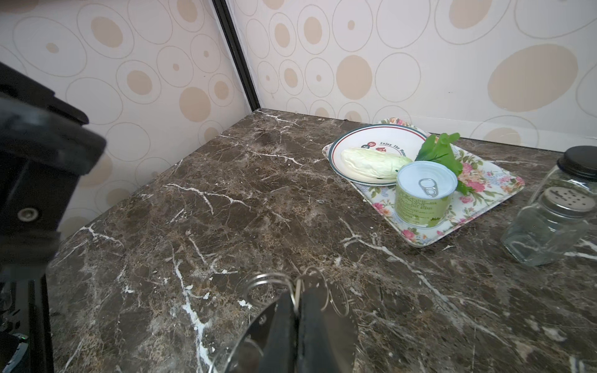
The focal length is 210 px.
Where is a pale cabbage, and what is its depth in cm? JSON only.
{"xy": [372, 163], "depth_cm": 37.0}
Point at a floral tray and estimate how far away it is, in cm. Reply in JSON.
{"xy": [496, 184], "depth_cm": 33.8}
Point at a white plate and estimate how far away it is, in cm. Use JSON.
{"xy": [395, 139], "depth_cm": 46.1}
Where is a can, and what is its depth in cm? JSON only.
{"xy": [426, 180], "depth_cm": 29.6}
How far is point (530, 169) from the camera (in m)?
0.35
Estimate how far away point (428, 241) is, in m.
0.30
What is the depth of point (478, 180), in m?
0.35
